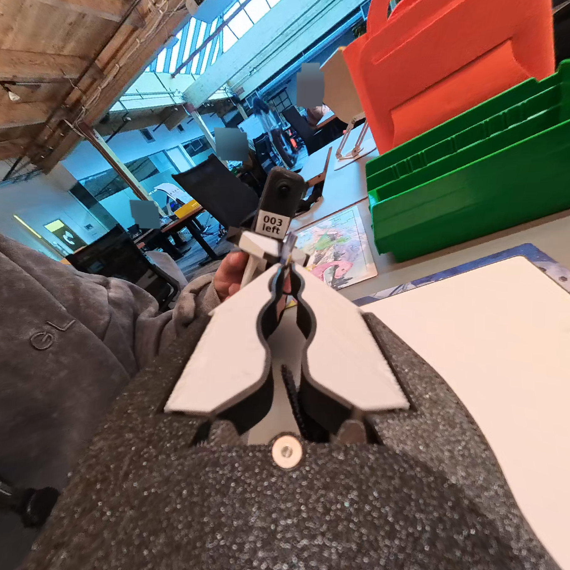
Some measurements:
Can you tell how far the spot at pixel (131,422) is from the camera? (in millimeters)
Answer: ~61mm
Please report the distance between the lens and the spot at pixel (357,360). (in millimeters)
Answer: ~75mm
Depth of the spot at pixel (140,63) from the viewer? (in millimeters)
Answer: ~4216mm
Guess how far the spot at pixel (541,42) is from the lens. (in millimeters)
Answer: ~394mm
